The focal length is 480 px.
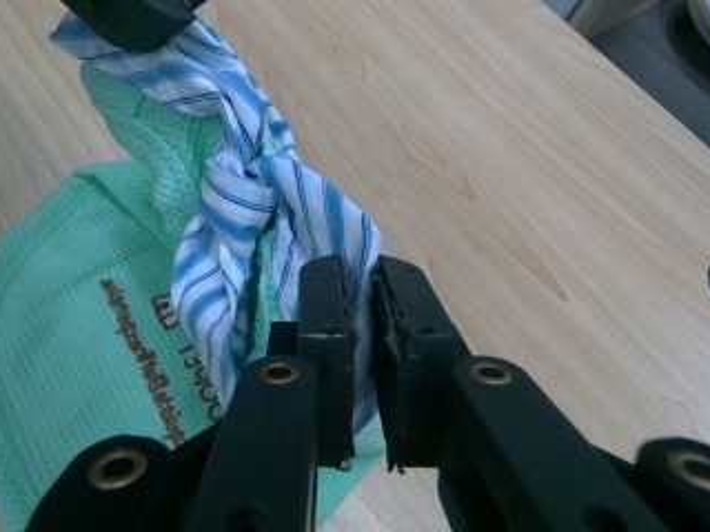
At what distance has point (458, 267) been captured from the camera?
0.818ft

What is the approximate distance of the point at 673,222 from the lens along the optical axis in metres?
0.303

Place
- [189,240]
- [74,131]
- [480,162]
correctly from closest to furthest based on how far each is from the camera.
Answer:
[189,240] → [74,131] → [480,162]

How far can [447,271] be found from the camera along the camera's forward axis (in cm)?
24.7

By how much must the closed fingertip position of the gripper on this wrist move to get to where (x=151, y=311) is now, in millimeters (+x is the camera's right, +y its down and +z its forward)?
(-84, 12, 80)

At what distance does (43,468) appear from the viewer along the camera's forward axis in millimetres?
161

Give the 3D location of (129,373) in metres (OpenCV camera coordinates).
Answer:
(-0.088, 0.042, 0.181)

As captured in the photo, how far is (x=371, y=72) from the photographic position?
29.9 centimetres

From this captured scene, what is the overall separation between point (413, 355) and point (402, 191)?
0.653ft

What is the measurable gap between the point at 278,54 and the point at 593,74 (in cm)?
22.5

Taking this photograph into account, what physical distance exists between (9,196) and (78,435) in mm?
116

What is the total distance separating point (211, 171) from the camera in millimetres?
97

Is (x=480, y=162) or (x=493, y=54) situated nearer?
(x=480, y=162)

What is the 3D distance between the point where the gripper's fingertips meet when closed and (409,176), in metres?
0.168

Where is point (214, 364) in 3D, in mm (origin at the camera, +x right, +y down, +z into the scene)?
(-29, 20, 98)

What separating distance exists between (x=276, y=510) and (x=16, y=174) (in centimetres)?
23.3

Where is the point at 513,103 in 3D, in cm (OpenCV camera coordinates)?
(10.1, -10.5, 31.8)

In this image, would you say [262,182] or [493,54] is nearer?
[262,182]

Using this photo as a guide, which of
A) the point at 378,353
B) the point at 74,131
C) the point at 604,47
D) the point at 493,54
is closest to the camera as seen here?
the point at 378,353

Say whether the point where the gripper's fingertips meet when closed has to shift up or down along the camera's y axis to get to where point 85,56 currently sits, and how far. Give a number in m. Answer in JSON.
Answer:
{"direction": "up", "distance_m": 0.063}

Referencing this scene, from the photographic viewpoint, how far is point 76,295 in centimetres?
19.0

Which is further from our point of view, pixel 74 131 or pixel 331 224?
pixel 74 131

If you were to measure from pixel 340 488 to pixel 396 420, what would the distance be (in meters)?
0.125

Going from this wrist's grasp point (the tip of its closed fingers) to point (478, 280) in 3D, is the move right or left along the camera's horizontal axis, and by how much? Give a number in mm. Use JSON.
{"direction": "right", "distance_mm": 62}

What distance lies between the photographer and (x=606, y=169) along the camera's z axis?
0.311 meters

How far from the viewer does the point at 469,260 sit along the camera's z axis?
0.253m

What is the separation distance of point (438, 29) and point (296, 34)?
4.01 inches
